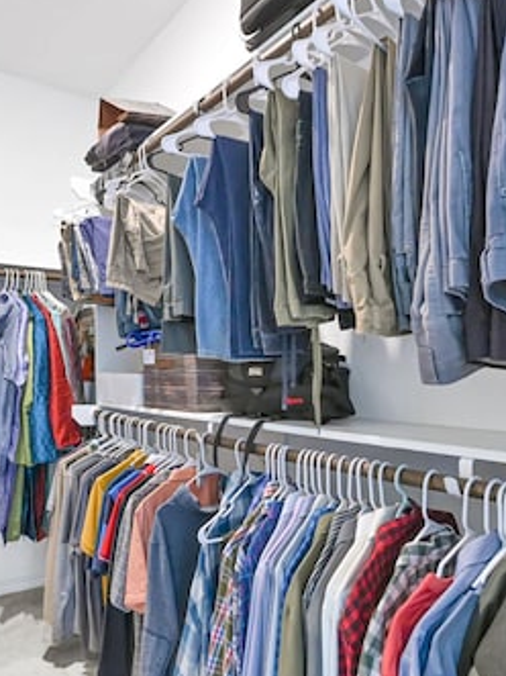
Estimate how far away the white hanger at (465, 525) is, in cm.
95.6
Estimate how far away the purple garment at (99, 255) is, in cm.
223.4
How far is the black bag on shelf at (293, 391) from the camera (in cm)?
160.0
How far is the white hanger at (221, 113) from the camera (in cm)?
155.7
